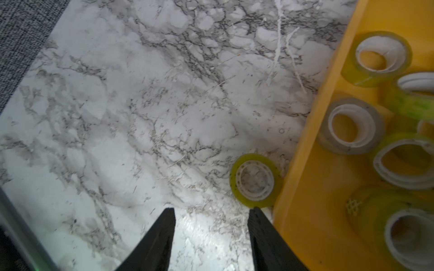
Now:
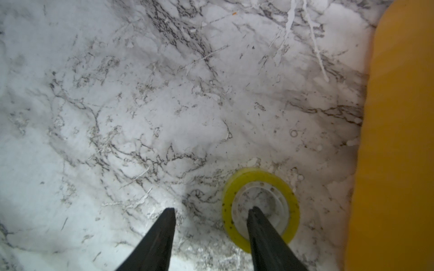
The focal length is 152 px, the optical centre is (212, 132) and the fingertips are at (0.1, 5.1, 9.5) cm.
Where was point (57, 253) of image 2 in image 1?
[130, 208]
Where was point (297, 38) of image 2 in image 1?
[283, 67]
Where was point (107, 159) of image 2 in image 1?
[160, 150]
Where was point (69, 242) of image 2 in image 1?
[137, 201]
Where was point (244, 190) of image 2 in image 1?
[246, 170]
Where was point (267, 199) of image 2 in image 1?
[263, 176]
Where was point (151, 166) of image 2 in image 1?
[186, 154]
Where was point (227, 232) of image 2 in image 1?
[235, 198]
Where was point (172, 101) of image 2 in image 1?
[199, 112]
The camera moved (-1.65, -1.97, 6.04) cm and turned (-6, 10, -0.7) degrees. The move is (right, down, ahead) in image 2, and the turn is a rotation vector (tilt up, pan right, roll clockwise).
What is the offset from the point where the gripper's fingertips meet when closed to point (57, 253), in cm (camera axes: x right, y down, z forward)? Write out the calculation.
In image 1: (130, 208)
Lens distortion: small
Corrected for the turn = (130, 208) rotated by (6, -10, 0.7) degrees = (96, 195)
Shift in y = 195 − 253 = -58 px
Pixels from centre = 195 − 132 = 63 px
Depth = (focal length × move down − pixels from centre × move ahead) ÷ shift = (152 × (-1.97) − 63 × 6.04) ÷ (-58) = (-299.44 − 380.52) ÷ (-58) = -679.96 ÷ (-58) = 11.7 cm
Right of the camera ≈ -11.9 cm
Down from the camera ≈ 8.7 cm
Offset = (right, down, depth) − fingertips = (-11.9, 8.7, 11.7) − (0.1, 5.1, 9.5) = (-12.0, 3.6, 2.2) cm
Between the fingers? no
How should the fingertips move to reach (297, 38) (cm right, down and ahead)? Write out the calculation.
In image 1: (283, 67)
Lens distortion: small
Corrected for the turn = (283, 67) rotated by (6, -10, 0.7) degrees = (256, 53)
Shift in x = 256 − 297 = -41 px
Pixels from centre = 256 − 212 = 44 px
Depth = (focal length × move right − pixels from centre × move ahead) ÷ shift = (152 × (-1.65) − 44 × 6.04) ÷ (-41) = (-250.8 − 265.76) ÷ (-41) = -516.56 ÷ (-41) = 12.6 cm
Right of the camera ≈ 7.1 cm
Down from the camera ≈ -7.2 cm
Offset = (right, down, depth) − fingertips = (7.1, -7.2, 12.6) − (0.1, 5.1, 9.5) = (7.0, -12.3, 3.1) cm
Between the fingers? no
